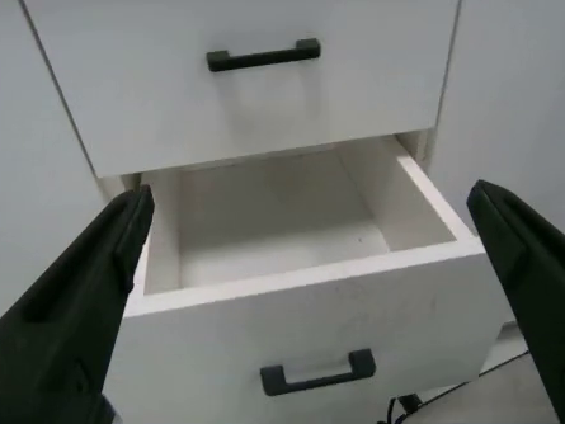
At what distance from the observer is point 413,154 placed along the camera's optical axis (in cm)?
50.5

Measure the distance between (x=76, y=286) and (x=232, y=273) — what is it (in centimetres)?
46.0

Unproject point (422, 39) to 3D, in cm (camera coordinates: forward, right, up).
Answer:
(40.7, 13.5, 16.6)

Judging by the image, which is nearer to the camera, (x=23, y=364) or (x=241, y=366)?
(x=23, y=364)

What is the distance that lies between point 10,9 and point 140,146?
0.145 m

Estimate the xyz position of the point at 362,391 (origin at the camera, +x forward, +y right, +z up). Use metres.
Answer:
(0.434, 0.084, -0.189)

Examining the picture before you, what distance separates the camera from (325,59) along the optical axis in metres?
0.399

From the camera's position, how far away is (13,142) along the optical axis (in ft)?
1.278

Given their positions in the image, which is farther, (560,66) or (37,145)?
(560,66)

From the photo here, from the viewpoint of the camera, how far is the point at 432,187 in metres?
0.452

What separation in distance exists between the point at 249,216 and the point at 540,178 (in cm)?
40.2

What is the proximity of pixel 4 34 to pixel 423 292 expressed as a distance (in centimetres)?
39.6

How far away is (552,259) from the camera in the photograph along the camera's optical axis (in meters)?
0.096

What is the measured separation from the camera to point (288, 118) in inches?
16.85

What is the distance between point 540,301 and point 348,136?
37.3 cm

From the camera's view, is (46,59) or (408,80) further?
(408,80)

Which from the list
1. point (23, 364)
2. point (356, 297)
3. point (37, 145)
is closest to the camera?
point (23, 364)

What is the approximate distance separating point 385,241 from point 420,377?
0.190 m

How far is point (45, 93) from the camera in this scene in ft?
1.208

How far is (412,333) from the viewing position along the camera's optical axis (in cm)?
38.1

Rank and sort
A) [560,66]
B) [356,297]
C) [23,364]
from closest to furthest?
[23,364] → [356,297] → [560,66]

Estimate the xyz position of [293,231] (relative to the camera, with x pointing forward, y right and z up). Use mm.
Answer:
(599, 16, -29)

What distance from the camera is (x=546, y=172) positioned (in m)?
0.551
